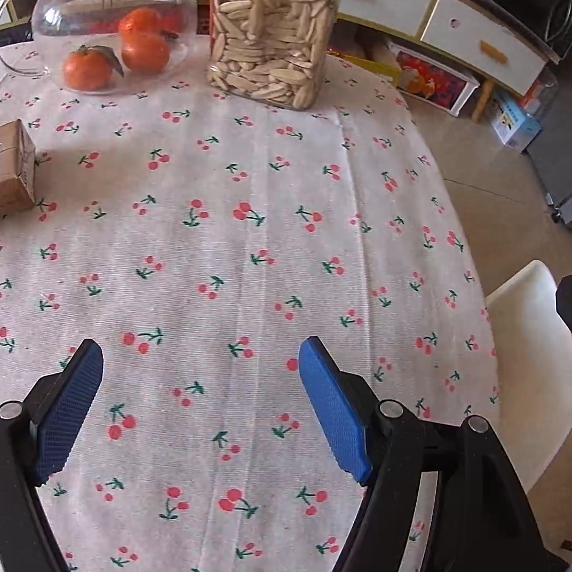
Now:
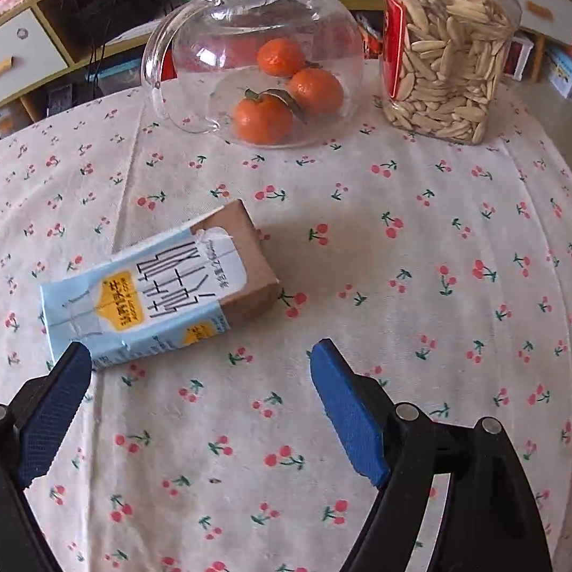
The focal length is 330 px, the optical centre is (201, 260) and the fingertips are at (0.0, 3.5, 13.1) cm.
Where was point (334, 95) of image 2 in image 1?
[157, 55]
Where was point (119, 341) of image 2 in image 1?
out of view
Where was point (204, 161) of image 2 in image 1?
[37, 101]
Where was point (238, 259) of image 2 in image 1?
out of view
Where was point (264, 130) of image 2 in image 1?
[82, 78]
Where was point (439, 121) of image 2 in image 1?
[254, 82]
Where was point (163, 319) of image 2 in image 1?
out of view
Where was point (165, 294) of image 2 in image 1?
out of view
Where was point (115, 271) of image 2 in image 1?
out of view
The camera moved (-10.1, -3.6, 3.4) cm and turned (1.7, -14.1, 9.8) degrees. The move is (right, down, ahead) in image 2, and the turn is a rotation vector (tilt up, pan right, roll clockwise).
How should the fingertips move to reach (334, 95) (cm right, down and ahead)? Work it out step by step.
Same point in image 1: (157, 55)
Lens distortion: too large to triangulate
Depth ≈ 20.0 cm
Right of the camera ≈ 9.5 cm
Down from the camera ≈ -11.8 cm
Offset = (right, down, depth) − fingertips = (9.5, -11.8, 20.0) − (0.0, 3.5, 13.1) = (9.5, -15.3, 6.9) cm
Between the fingers? no
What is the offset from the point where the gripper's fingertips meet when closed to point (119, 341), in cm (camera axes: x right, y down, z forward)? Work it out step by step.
Same point in image 1: out of view, so can't triangulate
Depth ≈ 15.1 cm
Right of the camera ≈ -3.9 cm
Down from the camera ≈ 3.9 cm
Offset = (right, down, depth) − fingertips = (-3.9, 3.9, 15.1) − (0.0, 3.5, 13.1) = (-3.9, 0.4, 2.0) cm
Between the fingers? no
